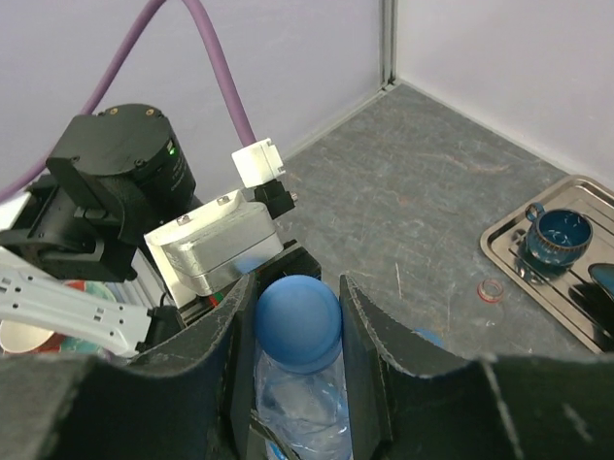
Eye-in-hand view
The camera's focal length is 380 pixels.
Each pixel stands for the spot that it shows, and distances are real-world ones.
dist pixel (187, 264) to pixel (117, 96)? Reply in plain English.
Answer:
Straight line: 58.4 cm.
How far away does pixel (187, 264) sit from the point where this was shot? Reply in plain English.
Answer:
Estimated at 14.9 cm.
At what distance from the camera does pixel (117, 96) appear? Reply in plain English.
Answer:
I'd estimate 61.5 cm.
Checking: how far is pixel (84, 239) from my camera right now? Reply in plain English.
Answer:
Pixel (84, 239) sits about 26.0 cm away.
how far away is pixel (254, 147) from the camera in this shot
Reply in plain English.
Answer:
The camera is 17.0 cm from pixel (254, 147).
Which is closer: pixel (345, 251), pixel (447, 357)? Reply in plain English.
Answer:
It's pixel (447, 357).
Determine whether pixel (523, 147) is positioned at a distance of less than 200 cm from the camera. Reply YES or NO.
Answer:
YES
